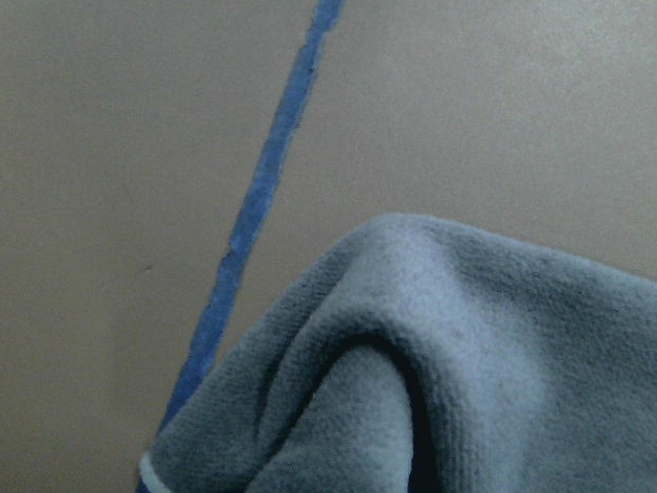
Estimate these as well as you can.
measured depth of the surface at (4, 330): 17.2 centimetres
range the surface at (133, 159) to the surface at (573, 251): 15.9 centimetres
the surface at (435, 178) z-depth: 17.0 centimetres
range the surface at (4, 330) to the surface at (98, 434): 5.0 centimetres
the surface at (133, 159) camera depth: 17.4 centimetres
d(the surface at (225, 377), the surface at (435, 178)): 9.7 centimetres
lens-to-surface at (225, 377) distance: 15.1 centimetres
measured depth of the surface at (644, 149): 16.8 centimetres
